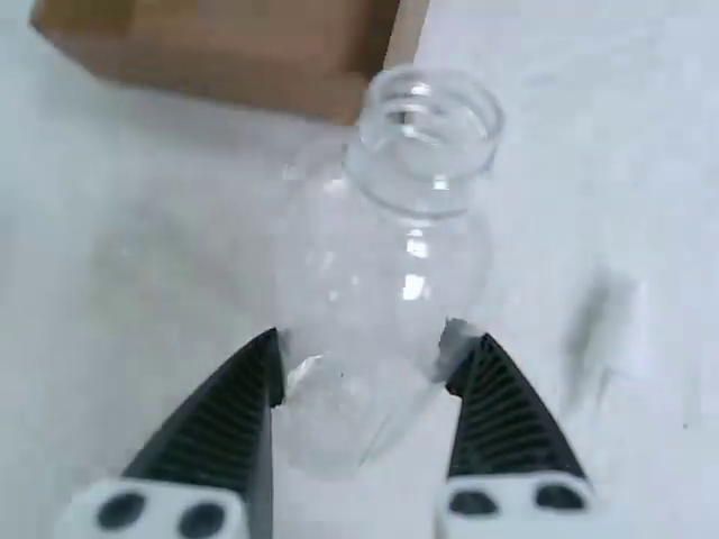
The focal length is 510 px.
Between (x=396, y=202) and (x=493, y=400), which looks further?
(x=396, y=202)

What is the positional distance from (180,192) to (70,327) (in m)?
0.079

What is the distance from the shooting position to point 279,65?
0.652ft

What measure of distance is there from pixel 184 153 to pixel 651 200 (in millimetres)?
212

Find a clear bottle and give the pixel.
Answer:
[394,259]

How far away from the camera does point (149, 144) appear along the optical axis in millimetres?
238

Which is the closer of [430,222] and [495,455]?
[495,455]

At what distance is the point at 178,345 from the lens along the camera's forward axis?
22.9 cm

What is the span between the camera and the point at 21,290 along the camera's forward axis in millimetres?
233

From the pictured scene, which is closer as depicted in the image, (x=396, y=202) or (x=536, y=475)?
(x=536, y=475)

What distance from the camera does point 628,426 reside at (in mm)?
217

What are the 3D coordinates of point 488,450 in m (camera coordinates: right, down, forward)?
(0.021, 0.032, 0.089)

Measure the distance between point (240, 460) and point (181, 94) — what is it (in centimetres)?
20.6

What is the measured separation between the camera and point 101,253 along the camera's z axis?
0.764ft

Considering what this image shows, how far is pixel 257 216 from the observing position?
9.17 inches

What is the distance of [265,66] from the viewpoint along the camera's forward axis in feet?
0.662

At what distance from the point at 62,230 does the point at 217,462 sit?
19.5cm

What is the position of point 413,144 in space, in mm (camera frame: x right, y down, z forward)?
(19, -55, 223)
